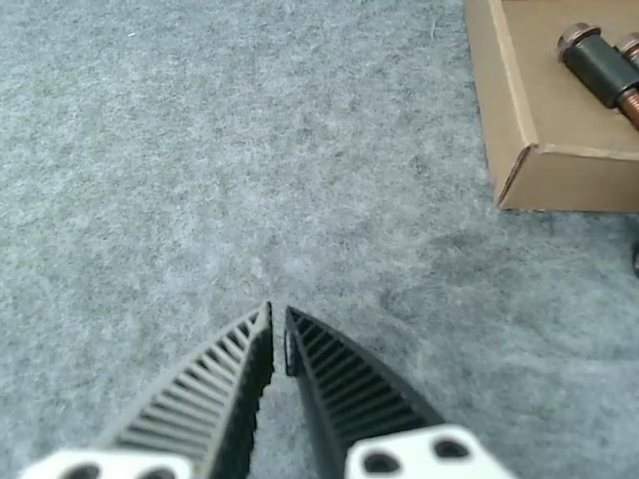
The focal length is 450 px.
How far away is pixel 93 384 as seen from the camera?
0.183m

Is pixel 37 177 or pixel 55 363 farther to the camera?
pixel 37 177

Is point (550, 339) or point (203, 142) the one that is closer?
point (550, 339)

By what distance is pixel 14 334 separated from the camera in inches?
7.68

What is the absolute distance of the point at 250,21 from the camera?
28.4 centimetres

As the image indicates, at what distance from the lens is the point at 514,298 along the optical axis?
18.6 cm

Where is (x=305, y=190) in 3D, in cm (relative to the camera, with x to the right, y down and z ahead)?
(-0.7, -2.5, 21.9)

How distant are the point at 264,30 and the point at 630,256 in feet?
0.763

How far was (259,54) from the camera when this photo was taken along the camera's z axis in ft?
0.884

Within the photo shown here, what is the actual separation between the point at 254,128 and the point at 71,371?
0.144m

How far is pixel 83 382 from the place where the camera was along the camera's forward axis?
18.3 centimetres

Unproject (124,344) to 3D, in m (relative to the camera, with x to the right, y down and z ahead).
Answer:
(-0.082, 0.044, 0.189)

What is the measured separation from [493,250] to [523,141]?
0.049m

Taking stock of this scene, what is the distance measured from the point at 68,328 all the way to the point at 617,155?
0.754ft

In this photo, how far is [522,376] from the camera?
17.1 cm

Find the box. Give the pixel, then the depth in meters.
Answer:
(518, 110), 0.180 meters

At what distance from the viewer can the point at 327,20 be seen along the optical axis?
0.915 feet

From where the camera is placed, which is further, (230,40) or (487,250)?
(230,40)
